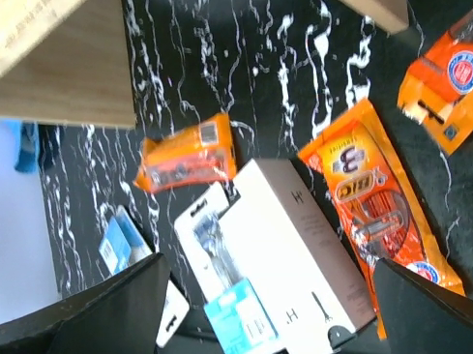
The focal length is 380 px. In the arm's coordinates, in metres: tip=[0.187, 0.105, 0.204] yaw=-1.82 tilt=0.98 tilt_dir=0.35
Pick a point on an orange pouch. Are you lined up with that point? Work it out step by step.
Orange pouch: at (384, 222)
Spot straight below the gripper: (421, 216)
Gap right in the picture: about -0.024 m
Gap up in the picture: about -0.005 m
Picture right, in the arm's axes = (cos(yaw), sin(yaw)) = (cos(-1.82), sin(-1.82)) = (-0.247, -0.969)
Picture up, in the arm's axes = (-sin(yaw), cos(yaw)) = (0.969, -0.247)
Move = gap right * picture right + gap up * picture up = -0.024 * (-0.247, -0.969) + (-0.005) * (0.969, -0.247) = (0.001, 0.024) m
Target = tip + move = (0.187, 0.105) + (0.001, 0.024) = (0.188, 0.129) m
Distance to move = sqrt(0.001^2 + 0.024^2) = 0.024 m
Lined up (within 0.02 m)? 0.024 >= 0.02, so no
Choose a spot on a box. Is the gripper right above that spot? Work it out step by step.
Box: at (310, 290)
Spot straight below the gripper: (421, 216)
Gap right in the picture: about -0.069 m
Gap up in the picture: about -0.060 m
Picture right, in the arm's axes = (cos(yaw), sin(yaw)) = (cos(-1.82), sin(-1.82)) = (-0.247, -0.969)
Picture up, in the arm's axes = (-sin(yaw), cos(yaw)) = (0.969, -0.247)
Move = gap right * picture right + gap up * picture up = -0.069 * (-0.247, -0.969) + (-0.060) * (0.969, -0.247) = (-0.041, 0.082) m
Target = tip + move = (0.187, 0.105) + (-0.041, 0.082) = (0.146, 0.187) m
Distance to move = sqrt((-0.041)^2 + 0.082^2) = 0.092 m
Lined up (within 0.02 m)? 0.092 >= 0.02, so no
